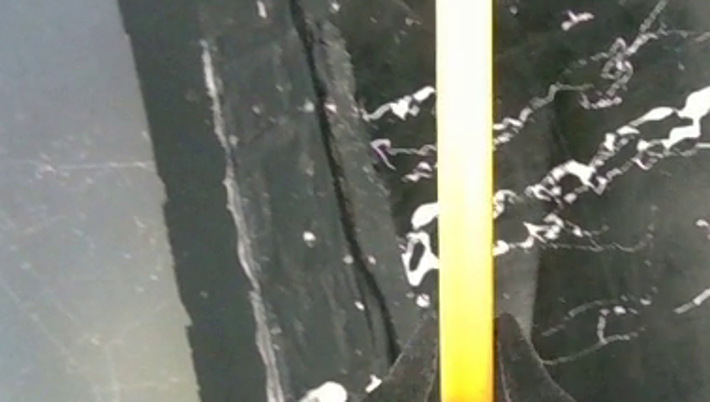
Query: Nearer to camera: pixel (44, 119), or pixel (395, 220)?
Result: pixel (395, 220)
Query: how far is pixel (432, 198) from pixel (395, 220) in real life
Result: 2.6 centimetres
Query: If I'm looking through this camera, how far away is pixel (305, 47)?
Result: 50.5 centimetres
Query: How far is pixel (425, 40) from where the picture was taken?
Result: 46.3 centimetres
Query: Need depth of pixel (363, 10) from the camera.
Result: 48.8 centimetres
